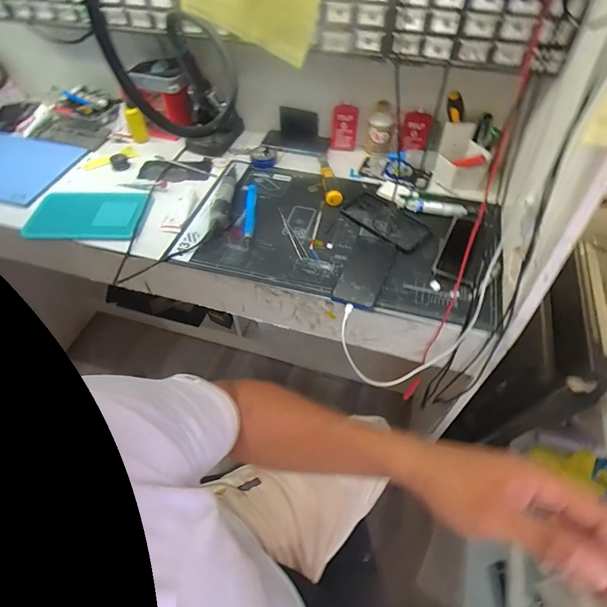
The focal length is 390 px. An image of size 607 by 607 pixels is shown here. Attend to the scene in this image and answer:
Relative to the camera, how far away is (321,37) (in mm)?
633

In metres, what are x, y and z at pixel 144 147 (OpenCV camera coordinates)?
(-0.349, -0.342, 0.854)

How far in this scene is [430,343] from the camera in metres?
0.652

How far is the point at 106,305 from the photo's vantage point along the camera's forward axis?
1323 millimetres

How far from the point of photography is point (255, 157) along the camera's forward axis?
0.861 m

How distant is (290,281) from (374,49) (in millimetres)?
421

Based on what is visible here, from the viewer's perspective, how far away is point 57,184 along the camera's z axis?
0.779 m

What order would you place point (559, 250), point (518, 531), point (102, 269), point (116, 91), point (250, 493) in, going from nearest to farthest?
point (518, 531) → point (559, 250) → point (250, 493) → point (102, 269) → point (116, 91)

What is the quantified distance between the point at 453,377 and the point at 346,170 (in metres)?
0.513

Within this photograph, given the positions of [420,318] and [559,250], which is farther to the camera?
[420,318]

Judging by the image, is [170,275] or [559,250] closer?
[559,250]

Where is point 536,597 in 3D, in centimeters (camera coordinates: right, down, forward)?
(43.0, 54.2, 71.8)

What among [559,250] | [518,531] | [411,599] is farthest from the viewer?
[411,599]

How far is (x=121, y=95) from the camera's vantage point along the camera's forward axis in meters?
0.867

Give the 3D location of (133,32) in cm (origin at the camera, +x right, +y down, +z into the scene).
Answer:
(-29.5, -46.9, 67.5)

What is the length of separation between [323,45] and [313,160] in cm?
25.0

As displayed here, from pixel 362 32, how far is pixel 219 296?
19.96 inches

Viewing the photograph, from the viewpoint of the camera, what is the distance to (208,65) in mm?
764

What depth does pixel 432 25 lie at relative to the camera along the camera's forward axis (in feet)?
2.047

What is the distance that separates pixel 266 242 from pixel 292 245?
48 millimetres

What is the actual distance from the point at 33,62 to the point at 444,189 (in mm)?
882

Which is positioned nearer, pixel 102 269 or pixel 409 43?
pixel 409 43

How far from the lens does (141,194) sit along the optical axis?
755mm
